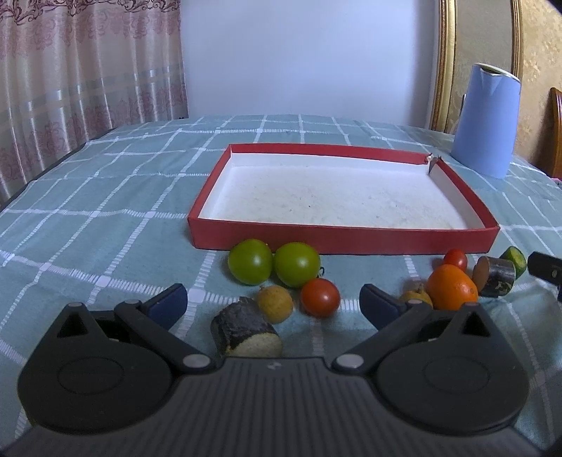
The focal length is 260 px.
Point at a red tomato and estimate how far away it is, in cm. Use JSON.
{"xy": [320, 297], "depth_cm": 16.4}
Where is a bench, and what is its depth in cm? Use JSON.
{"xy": [105, 218], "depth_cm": 26.7}
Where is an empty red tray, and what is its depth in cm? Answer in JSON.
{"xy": [337, 239], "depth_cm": 21.0}
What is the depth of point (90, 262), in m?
0.21
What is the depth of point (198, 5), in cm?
90.9
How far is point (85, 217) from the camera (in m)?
0.27
